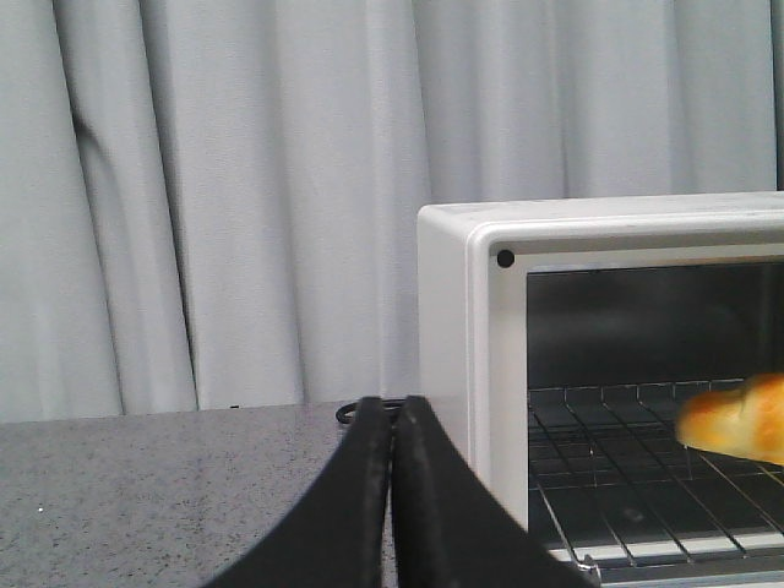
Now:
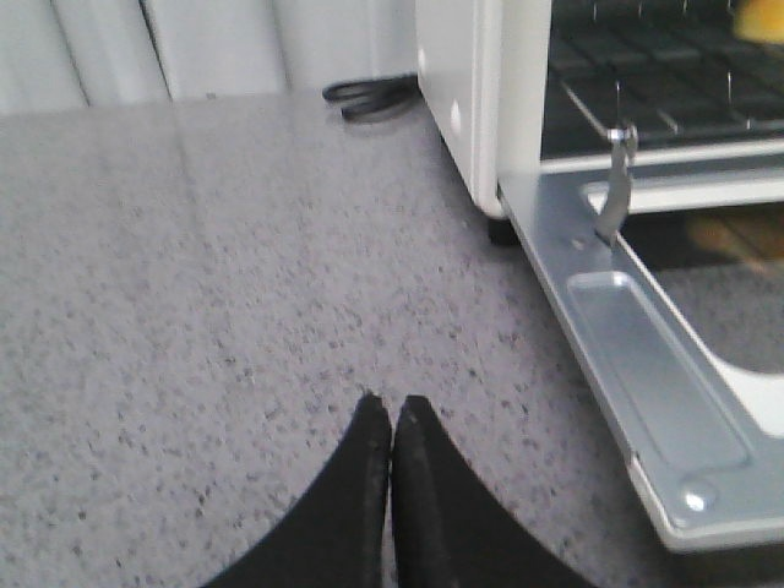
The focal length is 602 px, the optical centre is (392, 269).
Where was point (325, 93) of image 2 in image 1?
[337, 414]
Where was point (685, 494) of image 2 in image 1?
out of view
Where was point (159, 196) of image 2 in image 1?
[182, 532]
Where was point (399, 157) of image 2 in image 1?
hidden
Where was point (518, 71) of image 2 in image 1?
[503, 482]
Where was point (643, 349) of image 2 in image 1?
out of view
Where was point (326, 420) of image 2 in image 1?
out of view
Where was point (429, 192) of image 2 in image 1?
hidden
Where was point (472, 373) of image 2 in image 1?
out of view
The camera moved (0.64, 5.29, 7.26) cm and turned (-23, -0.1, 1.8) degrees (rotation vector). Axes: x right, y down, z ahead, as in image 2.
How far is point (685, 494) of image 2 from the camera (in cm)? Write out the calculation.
Match in image 1: out of view, so can't triangulate
Depth ≈ 12.3 cm
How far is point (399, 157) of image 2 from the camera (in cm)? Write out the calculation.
Match in image 1: hidden, so can't triangulate
Depth ≈ 40.5 cm
